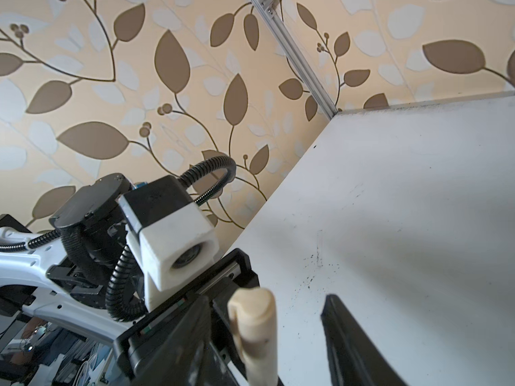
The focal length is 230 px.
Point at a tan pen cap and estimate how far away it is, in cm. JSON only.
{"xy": [254, 319], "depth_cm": 7.3}
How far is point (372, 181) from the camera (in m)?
0.507
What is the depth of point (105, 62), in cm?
59.7
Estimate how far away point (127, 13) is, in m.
0.600
